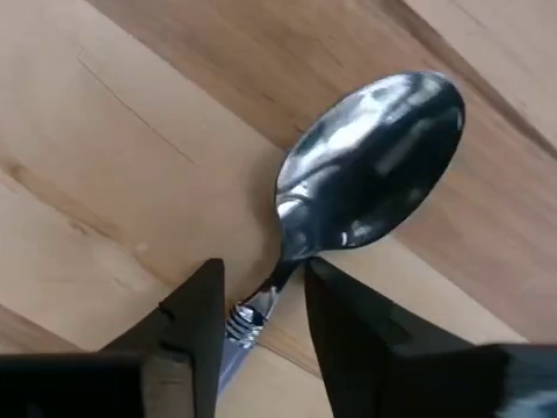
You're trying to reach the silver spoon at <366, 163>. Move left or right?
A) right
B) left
A) right
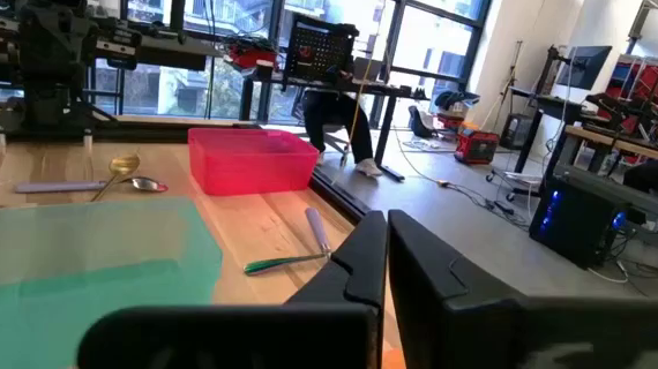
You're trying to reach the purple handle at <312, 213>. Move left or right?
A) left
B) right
A) left
